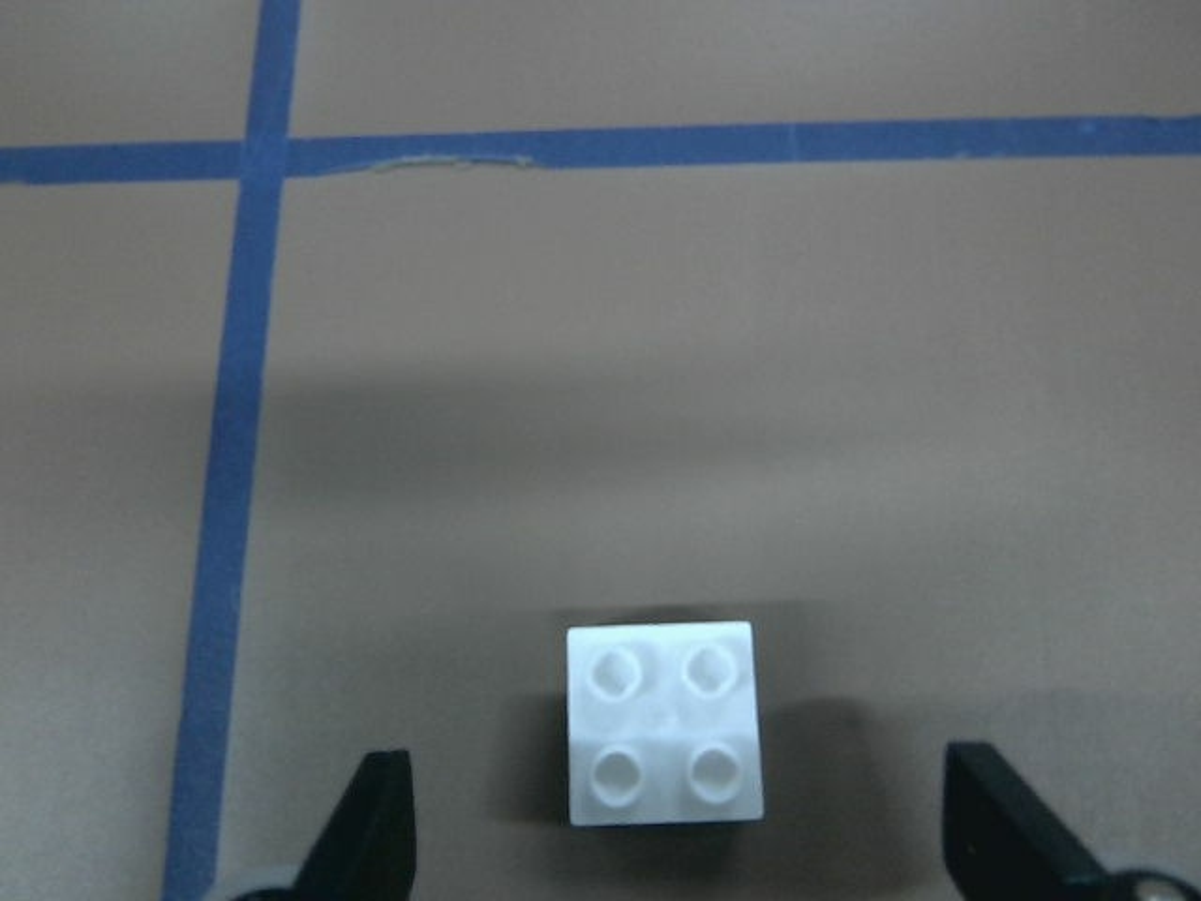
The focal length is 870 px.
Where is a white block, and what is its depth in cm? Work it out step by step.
Position in the image: (661, 695)
Edge pixels: (660, 626), (667, 821)
Size in pixels = sqrt((667 - 660)**2 + (821 - 626)**2) = 195 px
Actual size ~ 3.2 cm
Depth = focal length * actual size / size in pixels = 870 * 3.2 / 195 = 14.3 cm
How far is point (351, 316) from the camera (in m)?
0.188
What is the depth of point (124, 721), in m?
0.169
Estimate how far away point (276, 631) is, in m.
0.172
